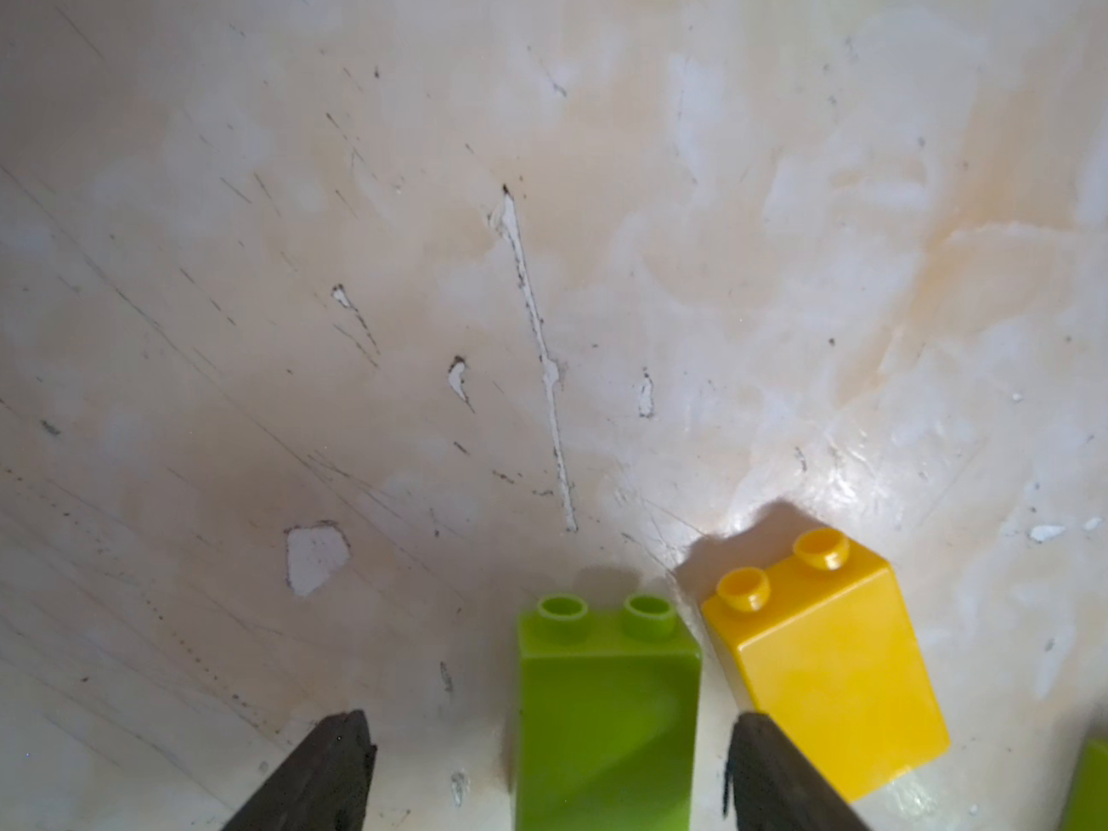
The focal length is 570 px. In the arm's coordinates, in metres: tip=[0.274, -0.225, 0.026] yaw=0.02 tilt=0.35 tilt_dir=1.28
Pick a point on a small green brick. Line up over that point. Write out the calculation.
Small green brick: pixel (607, 749)
Spot straight below the gripper: (537, 740)
Error right in the image ≈ 0.012 m
Error up in the image ≈ -0.002 m
Image right, in the arm's axes = (cos(yaw), sin(yaw)) = (cos(0.02), sin(0.02)) = (1.000, 0.020)
Image up, in the arm's axes = (-sin(yaw), cos(yaw)) = (-0.020, 1.000)
Move = error right × image right + error up × image up = 0.012 × (1.000, 0.020) + (-0.002) × (-0.020, 1.000) = (0.012, -0.002) m
Goal = tip + move = (0.274, -0.225) + (0.012, -0.002) = (0.286, -0.227) m
Length of the move = √(0.012² + (-0.002)²) = 0.012 m
Lined up to begin with (within 0.02 m)? 0.012 < 0.02, so yes
